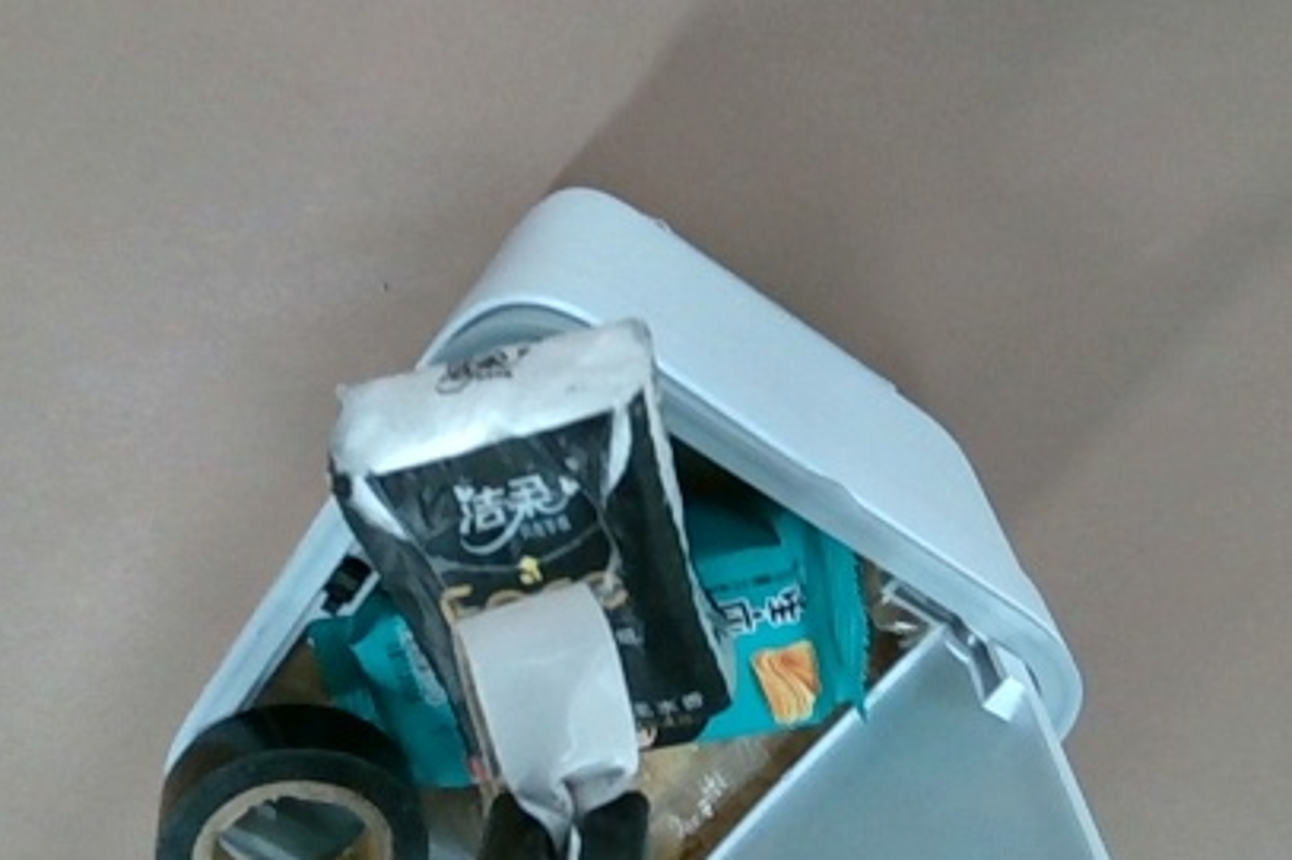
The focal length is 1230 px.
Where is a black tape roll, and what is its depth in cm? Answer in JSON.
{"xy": [293, 842], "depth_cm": 26.1}
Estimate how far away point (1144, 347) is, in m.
0.336
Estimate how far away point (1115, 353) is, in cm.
33.7
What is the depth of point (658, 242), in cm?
29.8
